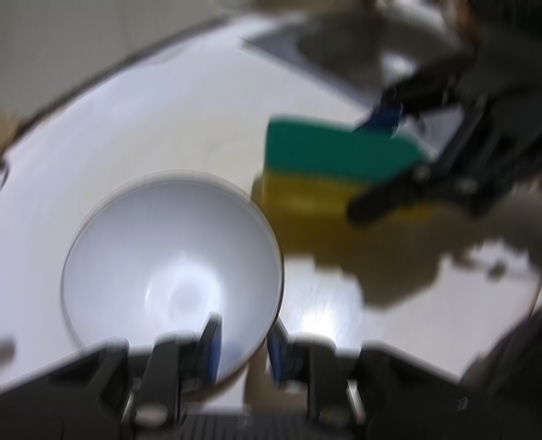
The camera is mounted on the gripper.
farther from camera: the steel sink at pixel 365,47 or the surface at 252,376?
The steel sink at pixel 365,47
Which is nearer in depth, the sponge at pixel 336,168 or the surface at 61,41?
The sponge at pixel 336,168
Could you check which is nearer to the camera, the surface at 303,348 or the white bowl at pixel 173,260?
The surface at 303,348
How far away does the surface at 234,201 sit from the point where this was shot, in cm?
Roughly 16.5 cm
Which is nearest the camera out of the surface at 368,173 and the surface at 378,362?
The surface at 378,362
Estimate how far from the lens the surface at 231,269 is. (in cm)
Roughly 16.6 cm
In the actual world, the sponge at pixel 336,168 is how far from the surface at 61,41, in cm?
Roughly 33.3 cm
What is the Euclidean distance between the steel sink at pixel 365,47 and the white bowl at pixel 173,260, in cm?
Roughly 55.7 cm
